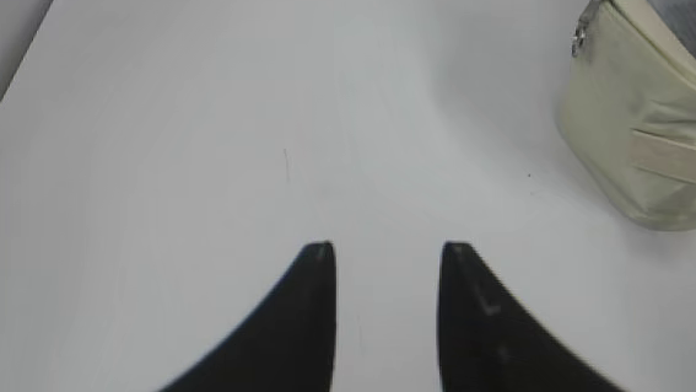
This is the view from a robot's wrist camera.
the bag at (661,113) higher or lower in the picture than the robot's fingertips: higher
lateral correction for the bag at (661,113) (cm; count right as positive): 17
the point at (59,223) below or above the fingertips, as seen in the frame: above
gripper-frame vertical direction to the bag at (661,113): down
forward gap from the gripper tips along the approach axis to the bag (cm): 25
